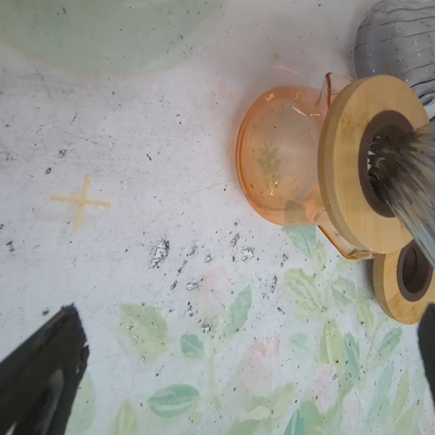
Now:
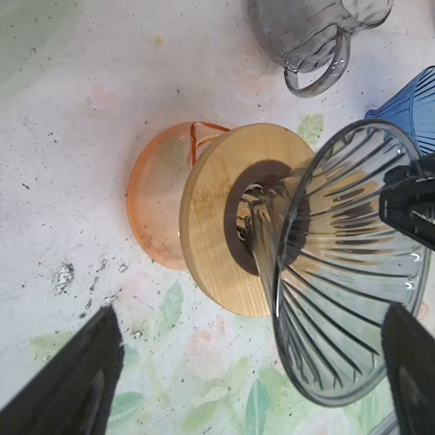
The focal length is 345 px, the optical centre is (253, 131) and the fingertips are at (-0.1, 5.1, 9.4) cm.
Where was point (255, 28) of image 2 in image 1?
[359, 65]
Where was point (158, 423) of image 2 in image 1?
[205, 426]
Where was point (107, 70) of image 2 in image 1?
[232, 70]
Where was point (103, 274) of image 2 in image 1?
[191, 260]
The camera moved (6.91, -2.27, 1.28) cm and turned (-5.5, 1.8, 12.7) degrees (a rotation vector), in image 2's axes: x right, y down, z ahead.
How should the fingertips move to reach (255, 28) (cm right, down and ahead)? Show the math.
In image 1: (359, 65)
Lens distortion: small
Corrected for the turn = (359, 65) rotated by (5.5, -1.8, -12.7) degrees = (329, 10)
Shift in x = 329 - 255 = 74 px
Pixels from centre = 329 - 253 = 76 px
Depth = (focal length × move right - pixels from centre × move ahead) / shift = (345 × 6.91 - 76 × 1.28) / 74 = (2383.95 - 97.28) / 74 = 2286.67 / 74 = 30.9 cm
Right of the camera ≈ 0.2 cm
Down from the camera ≈ -8.6 cm
Offset = (right, down, depth) - fingertips = (0.2, -8.6, 30.9) - (-0.1, 5.1, 9.4) = (0.3, -13.7, 21.5) cm
Between the fingers? no
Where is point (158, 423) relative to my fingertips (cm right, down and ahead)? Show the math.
In image 1: (205, 426)
Lens distortion: small
Corrected for the turn = (205, 426) rotated by (5.5, -1.8, -12.7) degrees = (256, 378)
Shift in x = 256 - 158 = 98 px
Pixels from centre = 256 - 253 = 3 px
Depth = (focal length × move right - pixels from centre × move ahead) / shift = (345 × 6.91 - 3 × 1.28) / 98 = (2383.95 - 3.84) / 98 = 2380.11 / 98 = 24.3 cm
Right of the camera ≈ -6.7 cm
Down from the camera ≈ 19.3 cm
Offset = (right, down, depth) - fingertips = (-6.7, 19.3, 24.3) - (-0.1, 5.1, 9.4) = (-6.6, 14.2, 14.9) cm
Between the fingers? no
